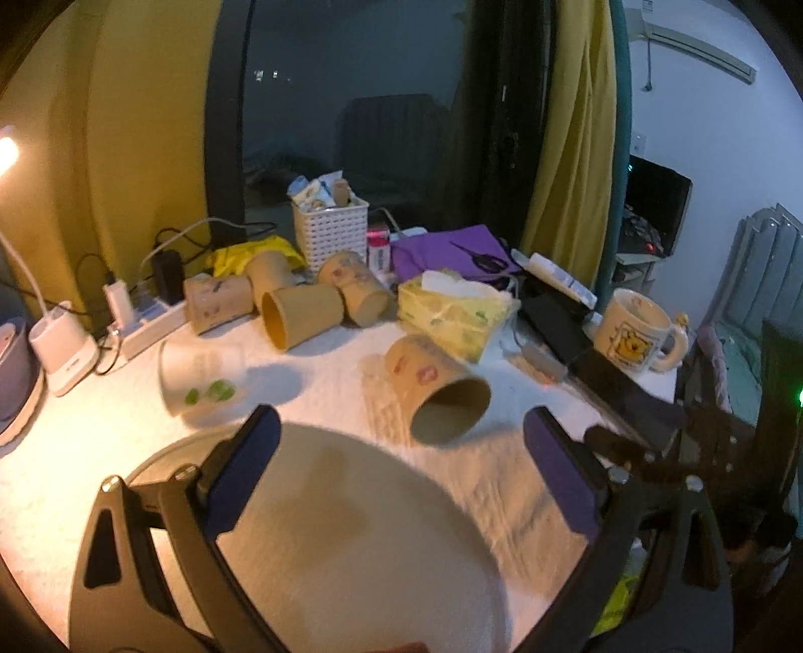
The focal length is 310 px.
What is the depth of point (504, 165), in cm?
86.7
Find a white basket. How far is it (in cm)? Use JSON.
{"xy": [327, 232], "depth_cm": 41.8}
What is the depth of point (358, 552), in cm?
16.1
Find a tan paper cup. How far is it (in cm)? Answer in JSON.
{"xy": [416, 368], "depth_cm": 23.4}
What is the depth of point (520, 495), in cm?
20.2
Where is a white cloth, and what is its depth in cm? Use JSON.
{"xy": [332, 372], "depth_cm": 30.8}
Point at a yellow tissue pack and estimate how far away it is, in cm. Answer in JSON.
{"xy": [461, 325], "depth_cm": 31.9}
